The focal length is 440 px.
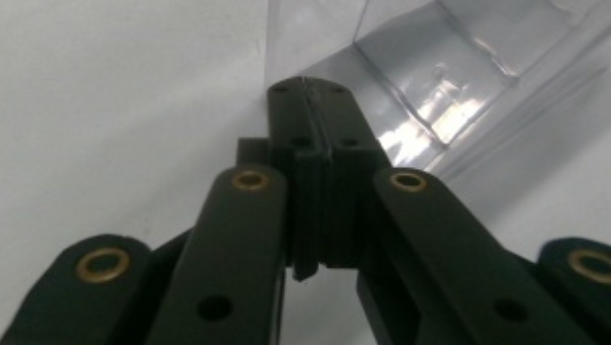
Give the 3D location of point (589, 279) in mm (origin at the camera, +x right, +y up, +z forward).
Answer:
(40, -15, 65)

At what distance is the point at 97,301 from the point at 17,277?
0.081m

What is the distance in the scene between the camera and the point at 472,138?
156mm

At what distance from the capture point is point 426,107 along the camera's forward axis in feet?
0.518

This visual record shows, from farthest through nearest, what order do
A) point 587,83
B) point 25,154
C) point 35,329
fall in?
point 587,83 → point 25,154 → point 35,329

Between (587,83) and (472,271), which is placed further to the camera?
(587,83)

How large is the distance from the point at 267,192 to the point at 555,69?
147mm

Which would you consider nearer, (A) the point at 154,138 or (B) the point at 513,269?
(B) the point at 513,269

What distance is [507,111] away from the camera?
163 millimetres

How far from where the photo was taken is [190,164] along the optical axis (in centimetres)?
13.5

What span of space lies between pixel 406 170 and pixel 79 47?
12.2 cm

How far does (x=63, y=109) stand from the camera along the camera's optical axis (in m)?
0.136

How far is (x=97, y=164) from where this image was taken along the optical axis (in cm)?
13.1

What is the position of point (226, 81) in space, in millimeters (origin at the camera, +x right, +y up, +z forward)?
(-27, 31, 148)

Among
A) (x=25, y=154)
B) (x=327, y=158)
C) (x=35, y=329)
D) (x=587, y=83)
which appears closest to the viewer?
(x=35, y=329)

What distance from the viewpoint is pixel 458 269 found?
63mm

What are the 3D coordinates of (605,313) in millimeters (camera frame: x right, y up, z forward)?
(39, -18, 60)

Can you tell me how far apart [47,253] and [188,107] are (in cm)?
6.1

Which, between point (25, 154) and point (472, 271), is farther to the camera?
point (25, 154)

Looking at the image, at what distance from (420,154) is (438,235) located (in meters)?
0.081

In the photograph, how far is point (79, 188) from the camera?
0.127 m

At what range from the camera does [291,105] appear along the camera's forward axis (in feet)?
0.357
